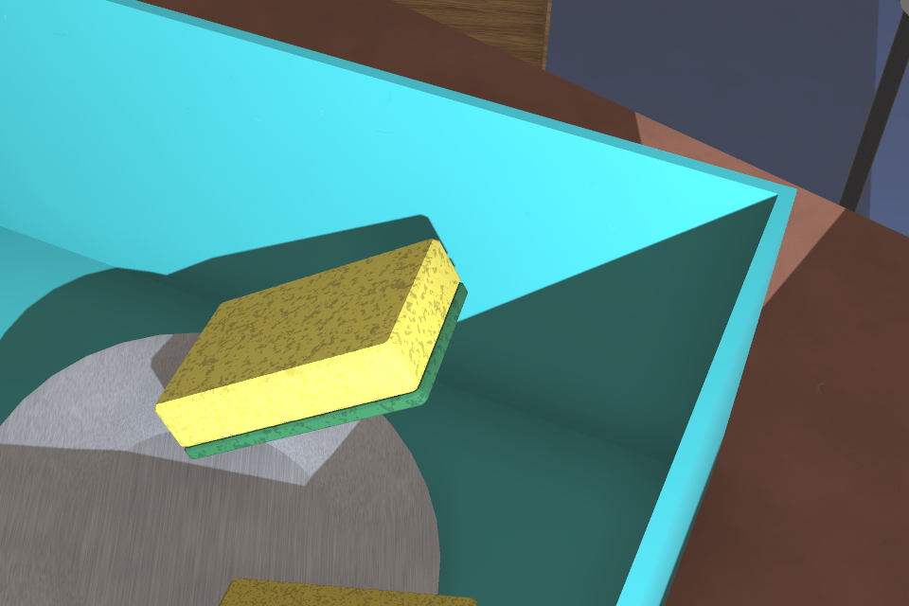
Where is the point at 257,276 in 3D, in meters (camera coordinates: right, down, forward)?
(-0.095, -0.013, 0.585)

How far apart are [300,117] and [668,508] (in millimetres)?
246

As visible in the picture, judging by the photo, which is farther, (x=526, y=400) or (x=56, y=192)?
(x=56, y=192)

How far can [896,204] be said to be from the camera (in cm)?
198.2

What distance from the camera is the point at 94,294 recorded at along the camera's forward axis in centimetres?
61.6

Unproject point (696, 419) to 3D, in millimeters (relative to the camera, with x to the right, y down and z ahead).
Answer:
(71, 34, 356)

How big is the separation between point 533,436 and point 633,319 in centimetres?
9.1

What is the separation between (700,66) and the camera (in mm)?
2236

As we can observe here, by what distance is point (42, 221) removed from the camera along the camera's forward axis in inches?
24.81

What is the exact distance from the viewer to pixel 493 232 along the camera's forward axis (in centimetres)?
49.8

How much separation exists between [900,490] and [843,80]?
1811 mm

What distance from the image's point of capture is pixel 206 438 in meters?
0.472

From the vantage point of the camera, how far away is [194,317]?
0.607 metres

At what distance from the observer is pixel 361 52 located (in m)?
0.775

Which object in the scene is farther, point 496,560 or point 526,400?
point 526,400

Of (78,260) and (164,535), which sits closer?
(164,535)

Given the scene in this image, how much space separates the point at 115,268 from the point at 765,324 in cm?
33.6
